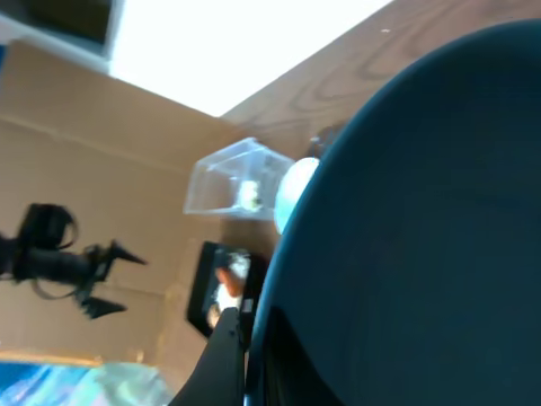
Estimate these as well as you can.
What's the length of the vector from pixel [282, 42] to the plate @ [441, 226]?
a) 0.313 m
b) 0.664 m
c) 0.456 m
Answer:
b
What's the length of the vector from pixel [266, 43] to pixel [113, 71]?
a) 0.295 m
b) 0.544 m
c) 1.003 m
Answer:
b
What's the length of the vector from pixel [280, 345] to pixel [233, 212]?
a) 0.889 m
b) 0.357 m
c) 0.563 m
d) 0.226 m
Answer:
c
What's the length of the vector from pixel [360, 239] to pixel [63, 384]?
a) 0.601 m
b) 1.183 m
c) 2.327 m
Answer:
b
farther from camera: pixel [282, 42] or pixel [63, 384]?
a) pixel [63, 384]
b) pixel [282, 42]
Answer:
a
